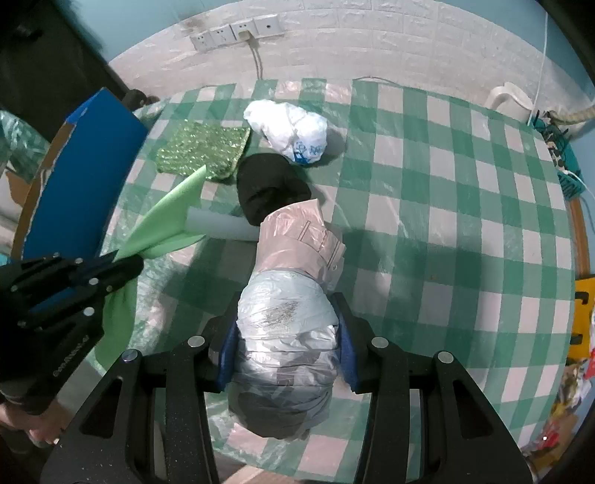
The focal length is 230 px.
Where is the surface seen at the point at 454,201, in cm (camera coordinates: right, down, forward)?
(15.7, -3.7, 17.3)

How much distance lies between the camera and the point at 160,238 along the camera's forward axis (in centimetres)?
15.0

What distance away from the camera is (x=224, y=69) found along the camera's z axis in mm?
682

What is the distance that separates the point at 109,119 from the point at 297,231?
0.302m

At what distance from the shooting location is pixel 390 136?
20.0cm

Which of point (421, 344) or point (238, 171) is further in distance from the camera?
point (238, 171)

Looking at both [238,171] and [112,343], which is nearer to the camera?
[112,343]

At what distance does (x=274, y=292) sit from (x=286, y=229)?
3.9cm

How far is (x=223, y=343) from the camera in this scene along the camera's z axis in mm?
74

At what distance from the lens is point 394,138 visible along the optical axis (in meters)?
0.199

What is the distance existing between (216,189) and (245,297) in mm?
160

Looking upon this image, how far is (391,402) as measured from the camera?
47 millimetres

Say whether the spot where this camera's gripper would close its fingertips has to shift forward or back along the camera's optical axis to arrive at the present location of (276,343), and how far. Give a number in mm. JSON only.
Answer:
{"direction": "back", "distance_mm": 51}

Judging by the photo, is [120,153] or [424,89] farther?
[424,89]

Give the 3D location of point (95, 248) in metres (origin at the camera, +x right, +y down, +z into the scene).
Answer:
(-0.265, 0.010, 0.232)

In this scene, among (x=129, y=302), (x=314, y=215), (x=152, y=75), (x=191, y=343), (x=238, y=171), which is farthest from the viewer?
(x=152, y=75)

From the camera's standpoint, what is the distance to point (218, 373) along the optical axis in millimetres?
65

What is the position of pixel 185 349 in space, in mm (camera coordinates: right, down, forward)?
(-37, 39, 70)

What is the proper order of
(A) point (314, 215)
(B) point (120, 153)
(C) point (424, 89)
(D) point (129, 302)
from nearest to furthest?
1. (A) point (314, 215)
2. (D) point (129, 302)
3. (B) point (120, 153)
4. (C) point (424, 89)

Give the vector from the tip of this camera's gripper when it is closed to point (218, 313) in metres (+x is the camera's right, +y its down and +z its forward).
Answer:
(-0.061, 0.026, 0.056)

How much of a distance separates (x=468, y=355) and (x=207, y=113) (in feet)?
1.270

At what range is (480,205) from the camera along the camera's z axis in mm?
165

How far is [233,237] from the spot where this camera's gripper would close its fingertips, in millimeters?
83

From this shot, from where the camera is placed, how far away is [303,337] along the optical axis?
81 mm

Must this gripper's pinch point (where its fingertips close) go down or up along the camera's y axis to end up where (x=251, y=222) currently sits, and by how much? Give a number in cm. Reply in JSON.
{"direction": "up", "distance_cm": 5.0}

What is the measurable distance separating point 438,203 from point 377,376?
178 mm

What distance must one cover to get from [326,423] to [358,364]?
0.125m
